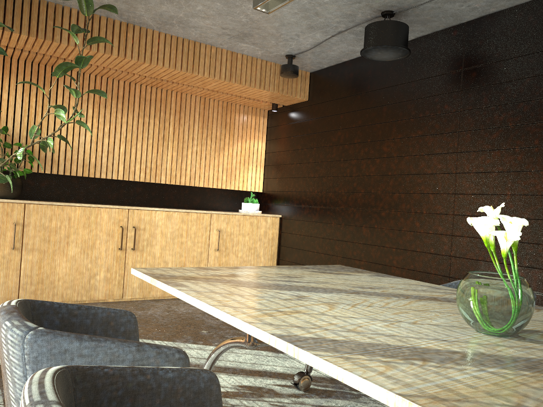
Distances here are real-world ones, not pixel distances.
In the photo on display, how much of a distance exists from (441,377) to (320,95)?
237 inches

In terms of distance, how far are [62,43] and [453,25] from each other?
4.33m

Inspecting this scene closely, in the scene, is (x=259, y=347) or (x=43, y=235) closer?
(x=259, y=347)

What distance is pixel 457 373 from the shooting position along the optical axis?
139 centimetres

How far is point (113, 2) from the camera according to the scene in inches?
201

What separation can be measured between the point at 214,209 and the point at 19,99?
10.7 feet

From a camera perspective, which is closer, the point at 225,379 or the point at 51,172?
the point at 225,379

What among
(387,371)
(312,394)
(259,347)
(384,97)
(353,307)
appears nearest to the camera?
(387,371)

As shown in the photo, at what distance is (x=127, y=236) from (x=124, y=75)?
221 centimetres

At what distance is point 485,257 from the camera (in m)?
4.63

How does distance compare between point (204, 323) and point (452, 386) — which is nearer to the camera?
point (452, 386)

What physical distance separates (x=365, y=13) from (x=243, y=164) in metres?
3.56

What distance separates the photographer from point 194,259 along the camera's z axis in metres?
6.83

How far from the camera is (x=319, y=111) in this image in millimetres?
6969

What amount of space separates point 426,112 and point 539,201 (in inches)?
64.4

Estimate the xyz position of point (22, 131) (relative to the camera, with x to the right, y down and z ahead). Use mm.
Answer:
(-3228, -932, 6097)

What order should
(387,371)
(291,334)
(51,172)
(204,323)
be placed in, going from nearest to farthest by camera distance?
1. (387,371)
2. (291,334)
3. (204,323)
4. (51,172)

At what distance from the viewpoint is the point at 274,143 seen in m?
7.94

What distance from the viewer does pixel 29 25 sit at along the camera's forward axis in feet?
17.0

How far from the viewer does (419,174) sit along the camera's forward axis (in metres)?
5.38

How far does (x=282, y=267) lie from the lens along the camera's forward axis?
360cm

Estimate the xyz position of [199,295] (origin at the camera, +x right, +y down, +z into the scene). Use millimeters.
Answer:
(-354, 452, 2298)

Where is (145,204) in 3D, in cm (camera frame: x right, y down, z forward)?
(-194, 2, 722)
